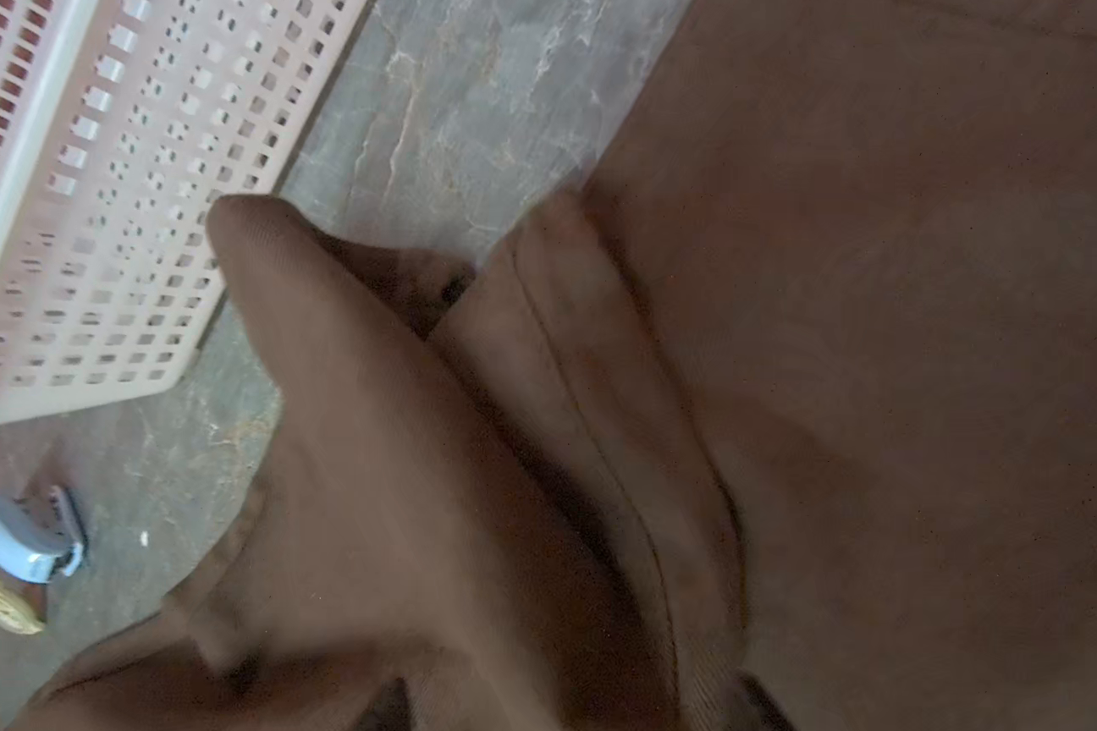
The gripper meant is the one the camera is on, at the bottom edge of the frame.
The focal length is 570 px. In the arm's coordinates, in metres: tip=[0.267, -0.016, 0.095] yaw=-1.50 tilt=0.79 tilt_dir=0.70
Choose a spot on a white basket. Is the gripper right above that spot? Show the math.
White basket: pixel (93, 48)
Spot straight below the gripper: (699, 614)
Gap right in the image ~ -0.145 m
Gap up in the image ~ 0.156 m
Image right, in the arm's axes = (cos(yaw), sin(yaw)) = (cos(-1.50), sin(-1.50)) = (0.071, -0.997)
Image up, in the arm's axes = (-sin(yaw), cos(yaw)) = (0.997, 0.071)
Move = gap right * image right + gap up * image up = -0.145 * (0.071, -0.997) + 0.156 * (0.997, 0.071) = (0.145, 0.156) m
Goal = tip + move = (0.267, -0.016) + (0.145, 0.156) = (0.412, 0.140) m
Distance to move = sqrt(0.145**2 + 0.156**2) = 0.213 m
Lined up (within 0.02 m)? 0.213 >= 0.02, so no
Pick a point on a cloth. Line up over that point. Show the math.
Cloth: pixel (917, 421)
Spot straight below the gripper: (699, 614)
Gap right in the image ~ 0.057 m
Gap up in the image ~ 0.048 m
Image right, in the arm's axes = (cos(yaw), sin(yaw)) = (cos(-1.50), sin(-1.50)) = (0.071, -0.997)
Image up, in the arm's axes = (-sin(yaw), cos(yaw)) = (0.997, 0.071)
Move = gap right * image right + gap up * image up = 0.057 * (0.071, -0.997) + 0.048 * (0.997, 0.071) = (0.052, -0.053) m
Goal = tip + move = (0.267, -0.016) + (0.052, -0.053) = (0.319, -0.069) m
Distance to move = sqrt(0.052**2 + (-0.053)**2) = 0.074 m
Lined up already (within 0.02 m)? 0.074 >= 0.02, so no
